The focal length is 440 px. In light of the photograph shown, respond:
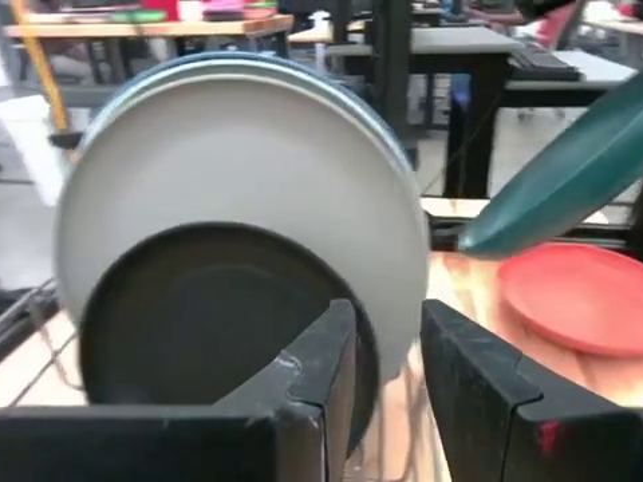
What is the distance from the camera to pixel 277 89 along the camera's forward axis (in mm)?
272

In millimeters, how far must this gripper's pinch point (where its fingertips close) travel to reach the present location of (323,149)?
196

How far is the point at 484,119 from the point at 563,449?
105.9 cm

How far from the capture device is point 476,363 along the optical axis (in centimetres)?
7.3

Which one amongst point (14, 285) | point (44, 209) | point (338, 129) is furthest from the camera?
point (44, 209)

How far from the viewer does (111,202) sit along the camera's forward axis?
0.313 m

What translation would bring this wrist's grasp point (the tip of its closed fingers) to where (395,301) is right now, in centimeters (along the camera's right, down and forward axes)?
(3.6, 2.4, 20.6)

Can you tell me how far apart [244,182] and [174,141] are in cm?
5.2

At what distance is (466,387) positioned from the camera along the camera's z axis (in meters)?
0.079

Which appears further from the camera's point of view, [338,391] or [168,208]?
[168,208]

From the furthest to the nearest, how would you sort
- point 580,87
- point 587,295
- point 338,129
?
point 580,87
point 587,295
point 338,129

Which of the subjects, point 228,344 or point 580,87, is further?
point 580,87

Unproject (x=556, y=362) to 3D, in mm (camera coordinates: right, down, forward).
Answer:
(229, 118, 403)

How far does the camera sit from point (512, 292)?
0.482 metres

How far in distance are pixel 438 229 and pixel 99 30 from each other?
221.0 centimetres

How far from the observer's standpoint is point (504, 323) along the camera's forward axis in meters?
0.456

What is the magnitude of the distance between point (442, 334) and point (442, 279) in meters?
0.465

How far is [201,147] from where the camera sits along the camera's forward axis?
0.293 metres

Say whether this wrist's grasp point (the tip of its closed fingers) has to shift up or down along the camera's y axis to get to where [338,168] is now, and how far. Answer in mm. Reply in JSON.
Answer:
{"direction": "up", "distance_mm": 69}

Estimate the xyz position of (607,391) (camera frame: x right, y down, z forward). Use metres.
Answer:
(0.258, 0.136, 0.368)

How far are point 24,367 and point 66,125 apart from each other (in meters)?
0.619

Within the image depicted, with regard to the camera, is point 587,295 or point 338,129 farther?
point 587,295

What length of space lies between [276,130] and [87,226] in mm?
154

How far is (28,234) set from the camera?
8.123 ft

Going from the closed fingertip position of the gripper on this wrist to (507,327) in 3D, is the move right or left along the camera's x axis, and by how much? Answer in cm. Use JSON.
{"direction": "right", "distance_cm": 18.1}

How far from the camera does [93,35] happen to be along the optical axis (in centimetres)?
217.4

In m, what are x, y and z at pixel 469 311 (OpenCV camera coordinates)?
(0.167, 0.079, 0.478)
